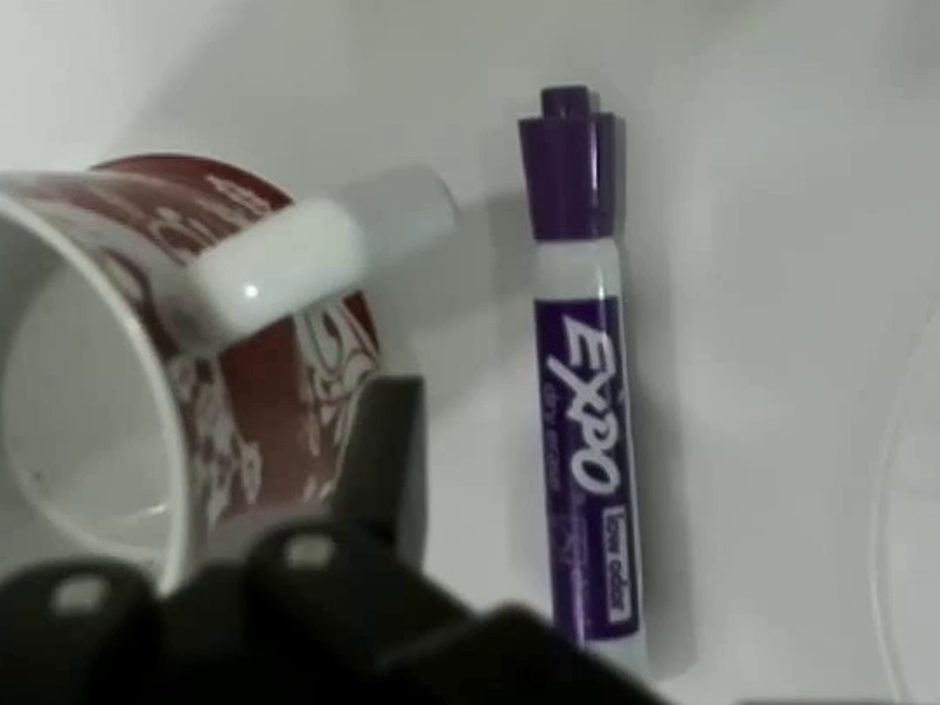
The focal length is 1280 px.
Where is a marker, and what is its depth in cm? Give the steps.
Pixel: (585, 400)
Endpoints: (535, 380), (627, 376)
Size in pixels = sqrt((627 - 535)^2 + (380 - 376)^2) = 92 px
True size ≈ 1.7 cm
Distance from the camera = focal length * true size / size in pixels = 1280 * 1.7 / 92 = 23.7 cm
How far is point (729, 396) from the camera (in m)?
0.251
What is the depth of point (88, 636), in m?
0.102
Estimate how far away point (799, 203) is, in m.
0.245
